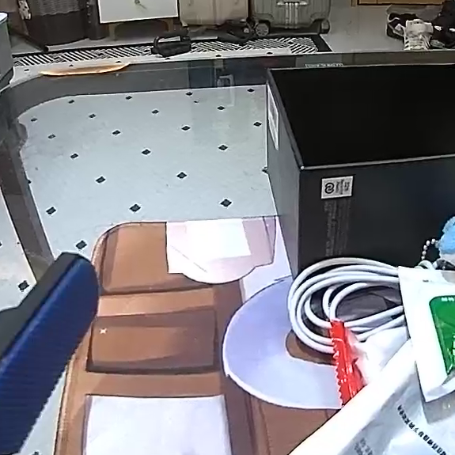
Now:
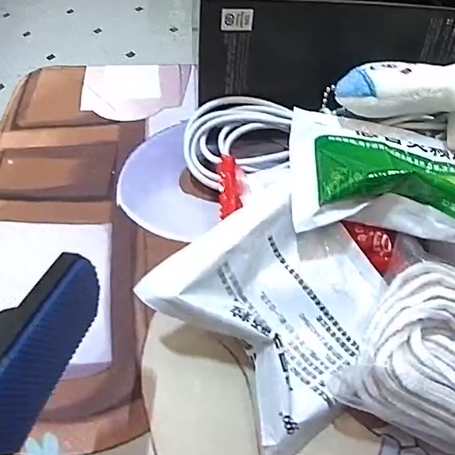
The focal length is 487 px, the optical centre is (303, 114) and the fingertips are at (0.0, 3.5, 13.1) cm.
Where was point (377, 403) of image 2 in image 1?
out of view
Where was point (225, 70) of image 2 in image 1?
[325, 234]
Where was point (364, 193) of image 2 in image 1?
out of view
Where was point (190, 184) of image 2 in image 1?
[297, 348]
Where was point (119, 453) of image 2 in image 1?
out of view
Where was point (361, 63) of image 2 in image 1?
out of view
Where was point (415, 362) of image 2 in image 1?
out of view
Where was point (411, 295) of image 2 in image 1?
out of view
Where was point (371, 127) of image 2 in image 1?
out of view
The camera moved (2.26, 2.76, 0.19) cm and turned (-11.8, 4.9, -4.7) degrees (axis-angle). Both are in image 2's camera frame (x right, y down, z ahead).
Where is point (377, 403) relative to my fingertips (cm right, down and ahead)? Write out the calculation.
Same point in image 1: out of view, so can't triangulate
Estimated depth ≈ 12.0 cm
Right of the camera ≈ 2.1 cm
Down from the camera ≈ 8.2 cm
From the fingertips = (right, down, depth) - fingertips = (2.1, 8.2, 12.0) - (0.0, 3.5, 13.1) = (2.1, 4.7, -1.1) cm
Between the fingers? no
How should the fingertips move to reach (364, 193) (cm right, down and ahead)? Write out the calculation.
Same point in image 1: out of view, so can't triangulate
Estimated depth ≈ 15.8 cm
Right of the camera = (x - centre x) * depth / focal length = (364 - 303) * 15.8 / 487 = 2.0 cm
Down from the camera = (y - centre y) * depth / focal length = (193 - 114) * 15.8 / 487 = 2.6 cm
From the fingertips = (right, down, depth) - fingertips = (2.0, 2.6, 15.8) - (0.0, 3.5, 13.1) = (2.0, -0.9, 2.7) cm
Between the fingers? no
